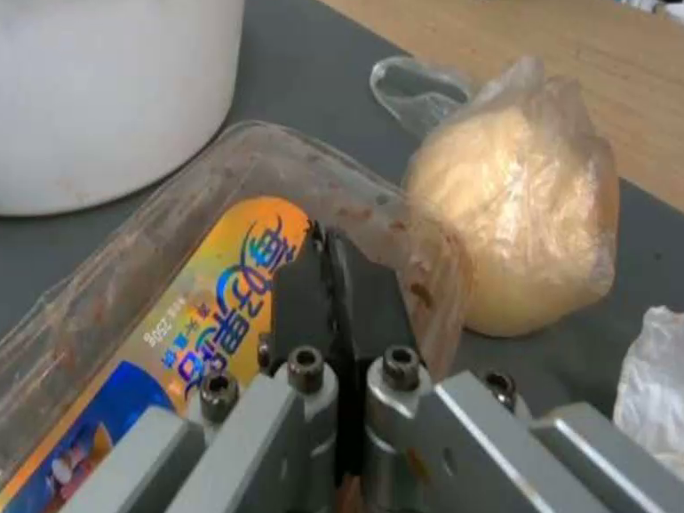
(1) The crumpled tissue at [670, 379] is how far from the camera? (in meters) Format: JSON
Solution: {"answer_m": 0.127}
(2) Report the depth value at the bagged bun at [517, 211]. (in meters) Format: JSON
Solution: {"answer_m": 0.154}
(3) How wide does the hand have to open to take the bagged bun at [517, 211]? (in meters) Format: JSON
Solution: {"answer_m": 0.065}
